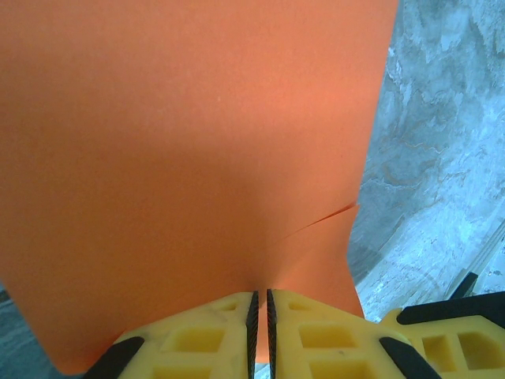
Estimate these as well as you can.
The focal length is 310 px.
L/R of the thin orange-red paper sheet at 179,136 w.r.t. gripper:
Left.
